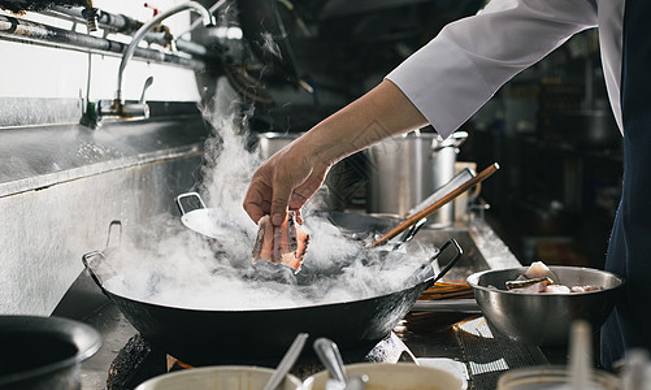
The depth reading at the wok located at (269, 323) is 1.3 m.
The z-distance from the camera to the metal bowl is 1.4 m.
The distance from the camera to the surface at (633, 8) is 1.4 m.
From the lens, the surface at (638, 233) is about 1.4 m away.
